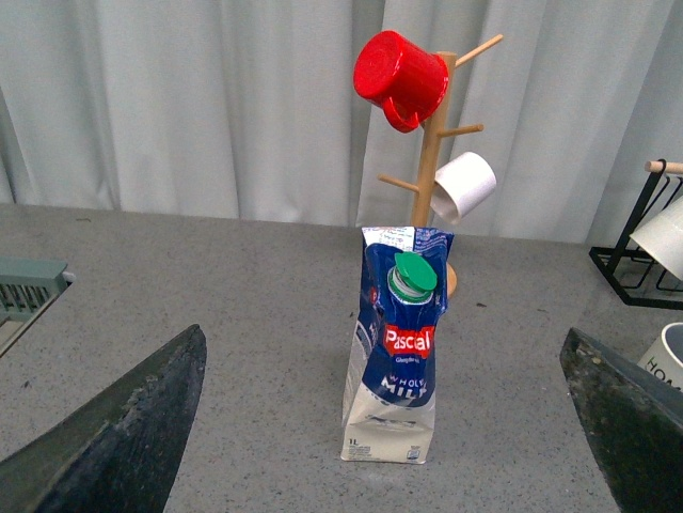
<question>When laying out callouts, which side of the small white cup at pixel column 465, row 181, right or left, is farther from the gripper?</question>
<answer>right</answer>
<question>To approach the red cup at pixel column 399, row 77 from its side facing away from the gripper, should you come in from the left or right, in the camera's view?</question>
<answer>right</answer>
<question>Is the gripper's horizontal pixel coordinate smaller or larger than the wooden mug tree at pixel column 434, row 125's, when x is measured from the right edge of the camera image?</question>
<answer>larger</answer>
